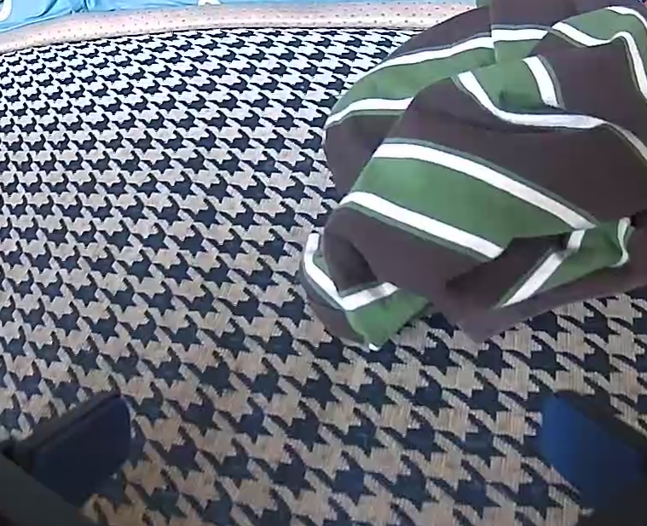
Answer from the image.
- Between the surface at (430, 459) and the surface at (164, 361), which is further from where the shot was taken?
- The surface at (164, 361)
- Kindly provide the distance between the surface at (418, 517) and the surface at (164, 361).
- About 14.6 cm
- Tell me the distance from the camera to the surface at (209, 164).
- About 41.3 cm
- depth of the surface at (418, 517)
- About 23.4 cm
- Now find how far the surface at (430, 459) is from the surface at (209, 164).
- About 24.9 cm
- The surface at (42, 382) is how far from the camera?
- About 30.6 cm
